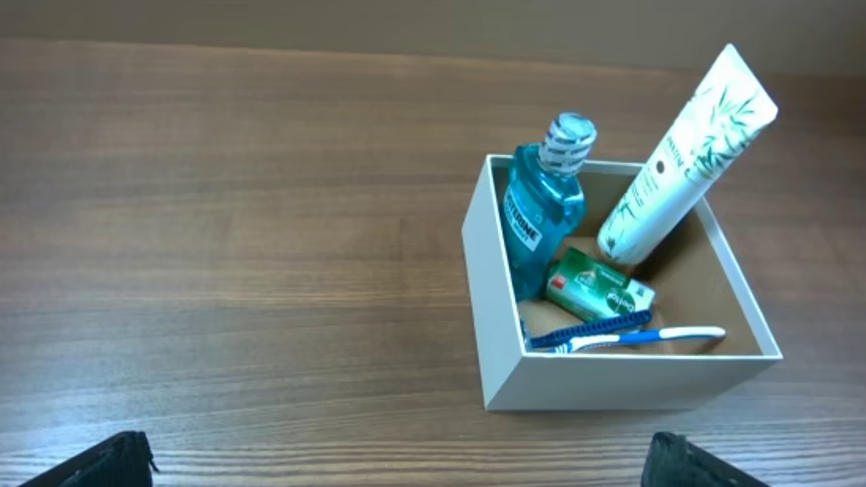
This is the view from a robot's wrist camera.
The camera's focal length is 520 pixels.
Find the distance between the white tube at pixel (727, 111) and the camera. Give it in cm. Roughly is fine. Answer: Depth: 35cm.
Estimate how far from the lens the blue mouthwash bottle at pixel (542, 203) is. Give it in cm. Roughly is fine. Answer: Somewhere near 37cm.
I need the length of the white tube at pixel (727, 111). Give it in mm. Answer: Probably 182mm.
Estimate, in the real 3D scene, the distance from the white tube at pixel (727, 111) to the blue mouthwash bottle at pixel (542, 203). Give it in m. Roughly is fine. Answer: roughly 0.14m
